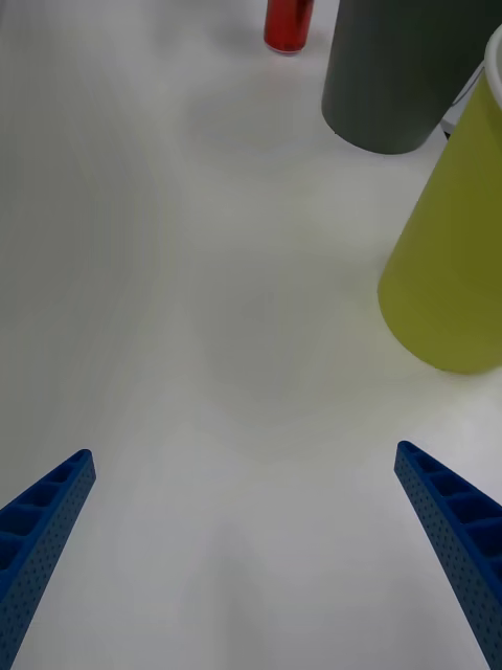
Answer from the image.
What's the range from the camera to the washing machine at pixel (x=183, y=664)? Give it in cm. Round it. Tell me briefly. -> I don't see a washing machine.
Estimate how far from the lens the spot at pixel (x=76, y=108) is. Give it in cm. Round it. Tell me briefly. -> Along the camera's viewing axis, the spot at pixel (x=76, y=108) is 50 cm out.
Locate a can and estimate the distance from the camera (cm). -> (x=287, y=26), 59 cm
